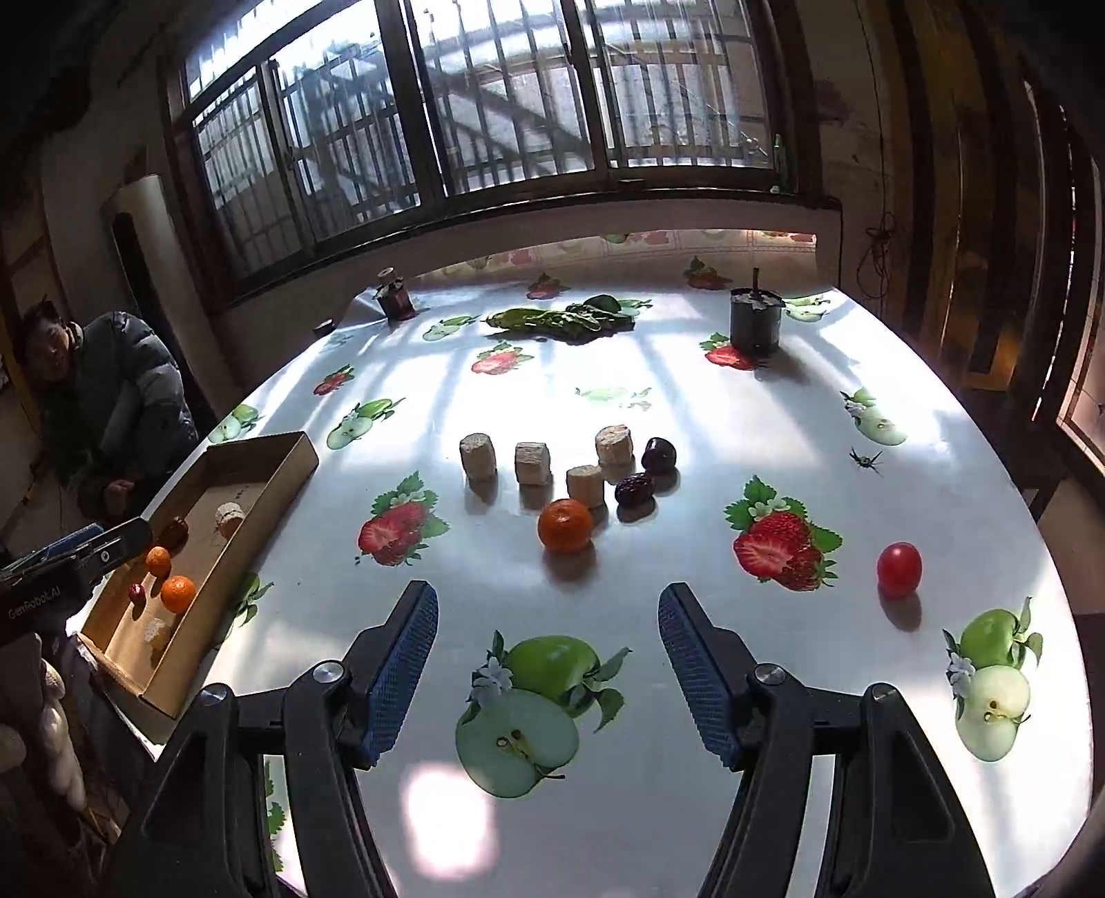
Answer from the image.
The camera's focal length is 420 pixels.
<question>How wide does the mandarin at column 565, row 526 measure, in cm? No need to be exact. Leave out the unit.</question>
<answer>3</answer>
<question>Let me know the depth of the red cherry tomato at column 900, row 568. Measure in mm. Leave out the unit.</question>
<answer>167</answer>
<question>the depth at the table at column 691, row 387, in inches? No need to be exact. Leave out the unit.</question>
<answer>15</answer>
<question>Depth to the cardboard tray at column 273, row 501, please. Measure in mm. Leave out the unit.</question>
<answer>324</answer>
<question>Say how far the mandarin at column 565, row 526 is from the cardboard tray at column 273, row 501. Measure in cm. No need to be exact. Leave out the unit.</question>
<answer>27</answer>
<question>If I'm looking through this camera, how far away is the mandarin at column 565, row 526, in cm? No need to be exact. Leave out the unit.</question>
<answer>24</answer>
